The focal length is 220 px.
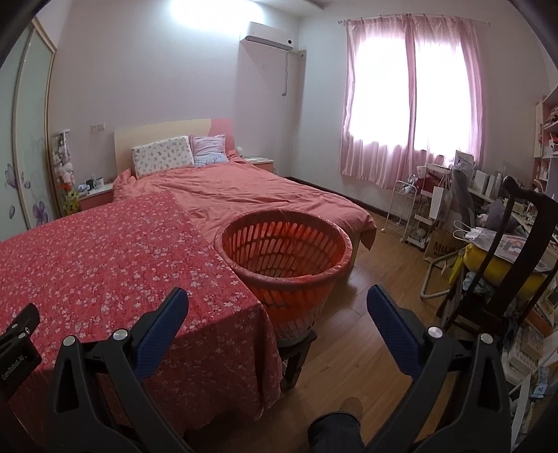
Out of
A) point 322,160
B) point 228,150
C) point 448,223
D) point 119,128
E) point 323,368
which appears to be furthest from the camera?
point 322,160

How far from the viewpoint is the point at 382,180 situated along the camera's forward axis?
86.92 inches

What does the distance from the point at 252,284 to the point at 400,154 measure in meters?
2.30

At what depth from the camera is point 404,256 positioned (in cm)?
162.7

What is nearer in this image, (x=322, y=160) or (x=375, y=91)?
(x=375, y=91)

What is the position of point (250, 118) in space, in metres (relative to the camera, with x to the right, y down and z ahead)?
(-0.385, -1.474, 2.677)

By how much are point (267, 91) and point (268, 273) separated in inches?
114.39

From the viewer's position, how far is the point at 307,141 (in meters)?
3.05

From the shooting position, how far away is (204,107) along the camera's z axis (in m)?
2.22

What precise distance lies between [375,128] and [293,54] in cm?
188.0

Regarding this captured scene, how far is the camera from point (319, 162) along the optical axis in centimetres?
297.7

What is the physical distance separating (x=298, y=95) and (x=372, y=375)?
349.7cm

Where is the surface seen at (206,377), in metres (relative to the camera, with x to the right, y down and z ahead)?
(-0.103, 0.213, 0.237)

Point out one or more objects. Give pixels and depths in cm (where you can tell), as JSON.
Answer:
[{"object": "red flowered cloth", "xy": [115, 264], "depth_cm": 28.5}, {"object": "red duvet", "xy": [251, 191], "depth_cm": 149.0}, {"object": "orange slatted basket", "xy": [284, 258], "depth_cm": 58.2}, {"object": "dark wooden chair", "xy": [506, 258]}]

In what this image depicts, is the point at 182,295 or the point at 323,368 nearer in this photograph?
the point at 182,295

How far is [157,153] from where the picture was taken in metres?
1.89

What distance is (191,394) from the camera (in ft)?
0.76

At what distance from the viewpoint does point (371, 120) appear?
2.15 meters
